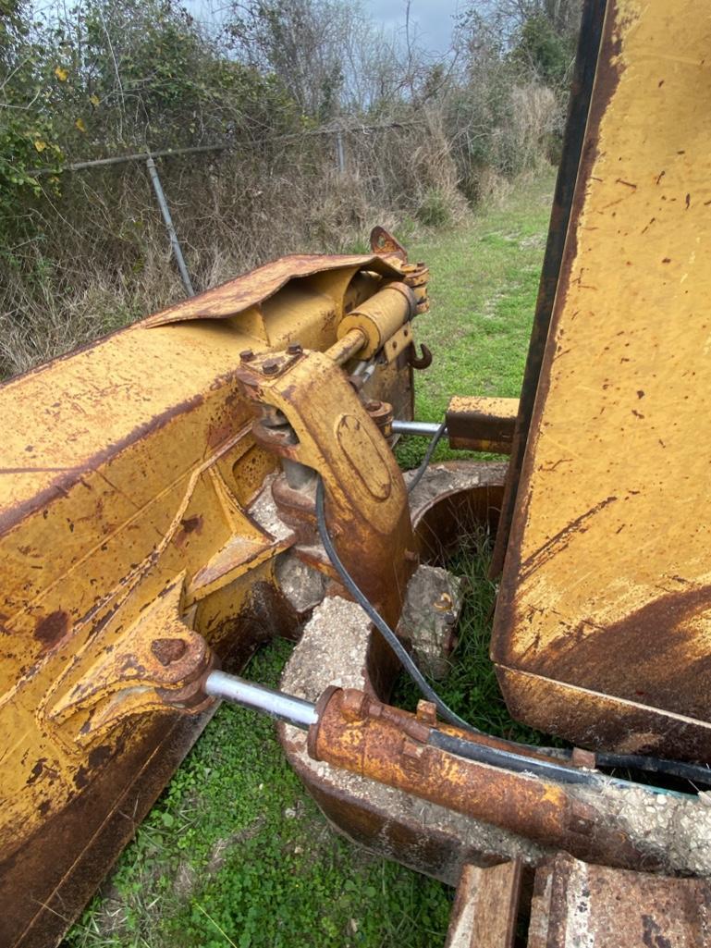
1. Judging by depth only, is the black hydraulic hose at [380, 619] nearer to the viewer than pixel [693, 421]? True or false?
False
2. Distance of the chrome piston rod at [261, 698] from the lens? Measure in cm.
Approx. 157 centimeters
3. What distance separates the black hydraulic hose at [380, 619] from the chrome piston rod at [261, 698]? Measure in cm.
Approx. 36 centimeters
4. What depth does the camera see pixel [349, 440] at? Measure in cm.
Approx. 181 centimeters
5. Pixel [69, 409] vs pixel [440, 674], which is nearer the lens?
Pixel [69, 409]
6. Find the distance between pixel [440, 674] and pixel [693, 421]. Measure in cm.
Approx. 139 centimeters
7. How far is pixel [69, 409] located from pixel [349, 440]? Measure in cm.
Approx. 71 centimeters
